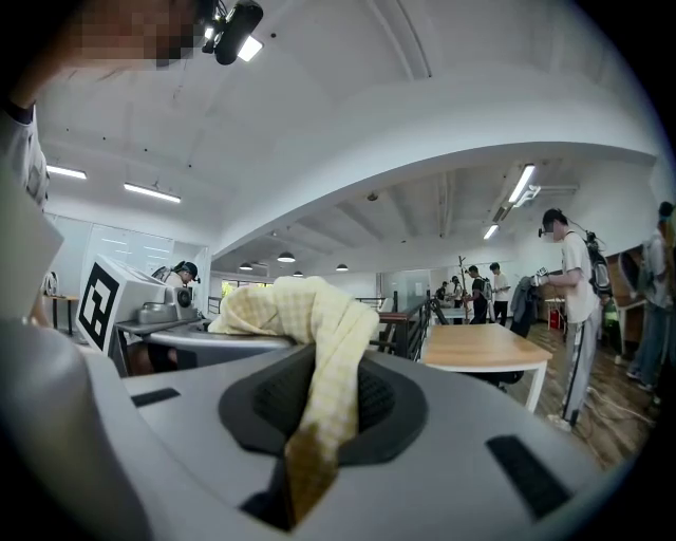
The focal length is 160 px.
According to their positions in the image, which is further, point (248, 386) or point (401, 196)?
point (401, 196)

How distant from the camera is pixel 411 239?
5.416 m

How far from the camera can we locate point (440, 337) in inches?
44.26

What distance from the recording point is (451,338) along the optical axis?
105.9cm

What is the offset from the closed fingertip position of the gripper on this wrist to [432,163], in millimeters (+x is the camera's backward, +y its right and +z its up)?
(-819, 741, 831)

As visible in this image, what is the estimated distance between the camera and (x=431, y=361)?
72.7 centimetres

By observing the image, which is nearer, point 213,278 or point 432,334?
point 432,334

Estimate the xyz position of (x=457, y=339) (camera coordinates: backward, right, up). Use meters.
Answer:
(-1.001, 0.986, -0.551)

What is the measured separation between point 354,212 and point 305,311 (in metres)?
4.336

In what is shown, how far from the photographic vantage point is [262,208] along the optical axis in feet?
6.991

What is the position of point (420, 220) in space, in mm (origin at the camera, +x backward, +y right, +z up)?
(-4258, 2629, 1461)

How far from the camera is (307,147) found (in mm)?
1740

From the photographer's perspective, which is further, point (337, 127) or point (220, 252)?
point (220, 252)

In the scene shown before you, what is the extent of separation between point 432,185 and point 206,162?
435.6cm

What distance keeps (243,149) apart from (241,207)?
40.77 inches

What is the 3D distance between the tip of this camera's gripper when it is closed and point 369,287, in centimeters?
605.4

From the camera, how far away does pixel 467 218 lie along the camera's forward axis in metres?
3.689

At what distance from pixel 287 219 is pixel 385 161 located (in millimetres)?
1275

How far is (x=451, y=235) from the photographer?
15.257ft

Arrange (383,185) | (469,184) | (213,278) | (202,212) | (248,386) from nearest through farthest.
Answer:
1. (248,386)
2. (383,185)
3. (469,184)
4. (202,212)
5. (213,278)

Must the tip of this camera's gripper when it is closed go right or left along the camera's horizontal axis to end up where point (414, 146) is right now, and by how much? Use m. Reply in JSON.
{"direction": "right", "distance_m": 0.638}

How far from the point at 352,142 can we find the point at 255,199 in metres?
1.778

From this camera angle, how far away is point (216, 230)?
131.95 inches

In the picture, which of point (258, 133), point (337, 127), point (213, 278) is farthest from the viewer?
point (213, 278)

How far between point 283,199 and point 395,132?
55.67 inches

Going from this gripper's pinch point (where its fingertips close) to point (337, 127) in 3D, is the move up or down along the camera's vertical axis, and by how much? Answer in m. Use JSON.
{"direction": "up", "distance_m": 1.709}

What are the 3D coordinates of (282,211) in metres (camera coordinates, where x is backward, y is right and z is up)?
(-1.802, -0.593, 0.691)
